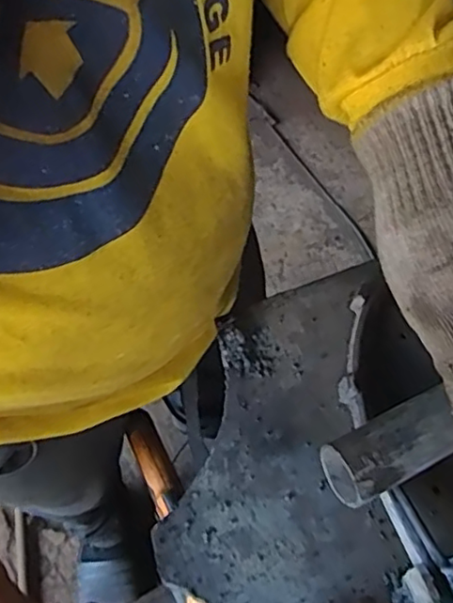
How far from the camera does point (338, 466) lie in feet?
1.059

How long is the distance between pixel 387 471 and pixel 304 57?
19.9 centimetres

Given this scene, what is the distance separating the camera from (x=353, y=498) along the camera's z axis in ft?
1.027

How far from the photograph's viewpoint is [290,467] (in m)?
0.342

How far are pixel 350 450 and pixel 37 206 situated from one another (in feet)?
0.594

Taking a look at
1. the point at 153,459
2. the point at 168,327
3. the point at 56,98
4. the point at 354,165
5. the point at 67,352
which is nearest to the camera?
the point at 56,98

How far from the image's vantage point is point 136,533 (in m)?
0.997

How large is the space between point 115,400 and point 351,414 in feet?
0.484

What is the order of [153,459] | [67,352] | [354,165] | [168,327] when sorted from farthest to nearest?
1. [354,165]
2. [153,459]
3. [168,327]
4. [67,352]

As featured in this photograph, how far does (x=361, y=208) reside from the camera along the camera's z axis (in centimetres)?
154.0

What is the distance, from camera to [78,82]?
8.22 inches

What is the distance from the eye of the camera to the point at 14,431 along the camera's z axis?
378 mm

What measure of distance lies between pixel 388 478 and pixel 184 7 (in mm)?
224

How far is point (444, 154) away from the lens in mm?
247

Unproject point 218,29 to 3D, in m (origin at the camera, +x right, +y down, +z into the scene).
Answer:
(-0.003, -0.102, 0.231)

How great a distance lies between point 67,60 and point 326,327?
23.6 centimetres

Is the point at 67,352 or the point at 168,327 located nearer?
the point at 67,352

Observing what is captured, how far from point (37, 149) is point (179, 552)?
20.9 centimetres

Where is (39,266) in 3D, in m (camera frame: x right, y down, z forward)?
(-0.071, -0.014, 0.238)

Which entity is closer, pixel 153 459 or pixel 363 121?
pixel 363 121

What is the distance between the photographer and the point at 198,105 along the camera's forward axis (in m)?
0.241

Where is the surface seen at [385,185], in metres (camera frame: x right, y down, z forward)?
(0.067, -0.049, 0.261)

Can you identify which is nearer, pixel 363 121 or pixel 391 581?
pixel 363 121
